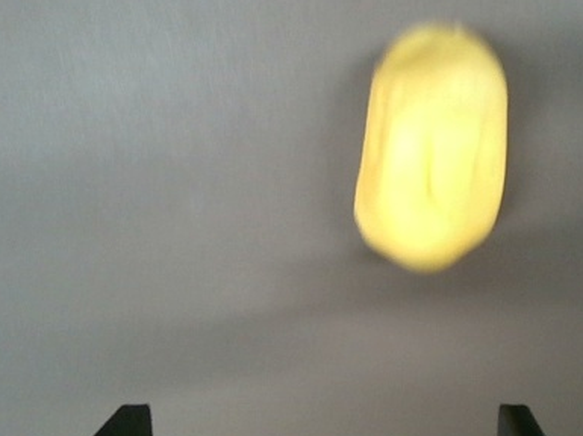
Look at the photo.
range to the tan-yellow potato at pixel (430,146): 0.216 m.
the surface at (349,159) → the tan-yellow potato at pixel (430,146) length: 0.049 m.
estimated depth of the surface at (565,308): 0.253 m.
camera-to-surface at (296,15) distance: 0.248 m.
the surface at (271,155) camera distance: 0.263 m.
Distance (the surface at (114,364), the surface at (221,379)): 0.054 m.
straight-line distance the surface at (258,118) to the surface at (565,308): 0.162 m.
the surface at (271,155) to the surface at (296,15) dist: 0.060 m.
